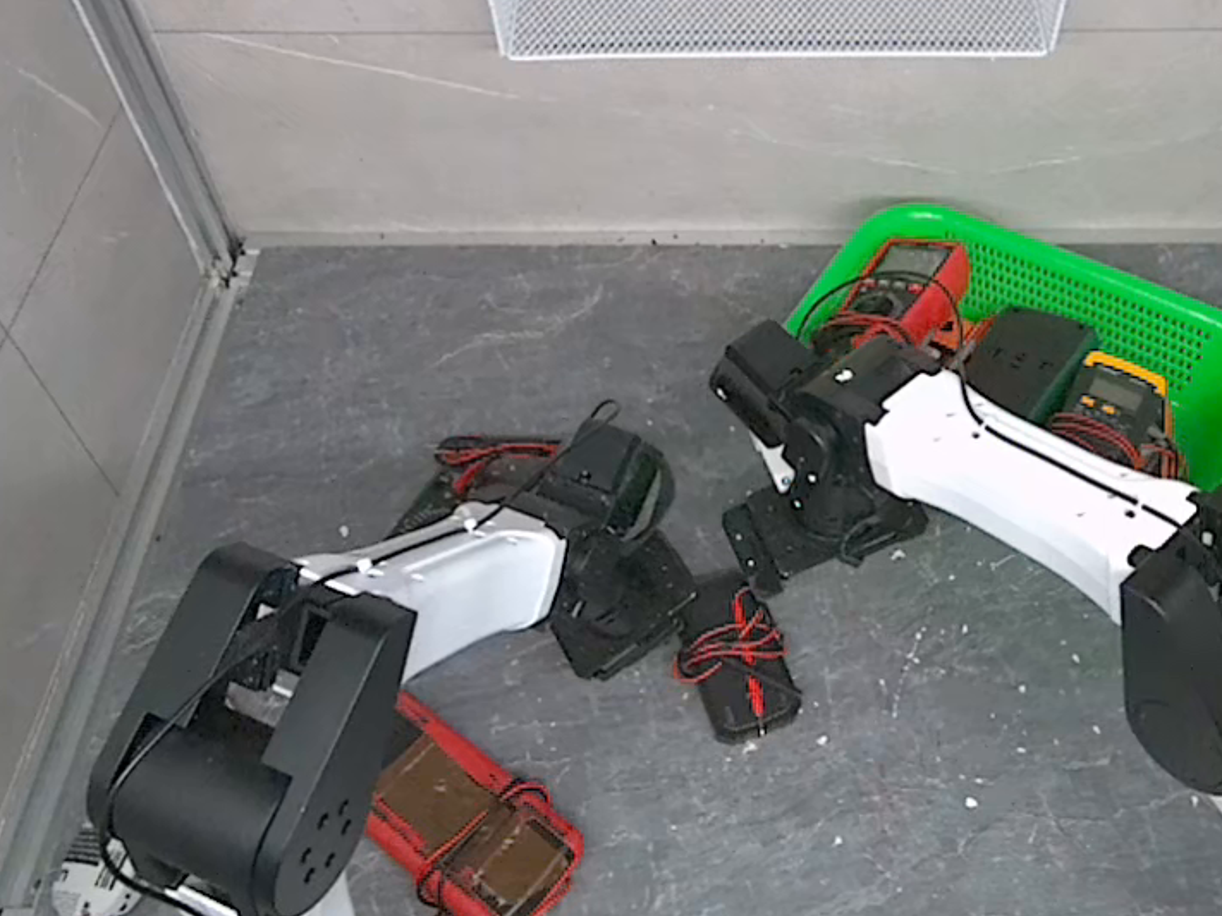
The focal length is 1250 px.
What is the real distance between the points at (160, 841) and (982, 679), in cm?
61.0
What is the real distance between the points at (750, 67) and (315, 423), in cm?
49.5
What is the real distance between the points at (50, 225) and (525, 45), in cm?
40.9
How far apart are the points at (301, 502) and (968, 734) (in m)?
0.57
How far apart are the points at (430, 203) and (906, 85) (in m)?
0.48
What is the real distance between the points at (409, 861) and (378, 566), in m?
0.36
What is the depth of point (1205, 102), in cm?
114.4
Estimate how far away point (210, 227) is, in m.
1.22
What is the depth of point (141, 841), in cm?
49.2
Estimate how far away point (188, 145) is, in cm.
115.9
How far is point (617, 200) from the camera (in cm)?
123.1
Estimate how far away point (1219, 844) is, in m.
0.87
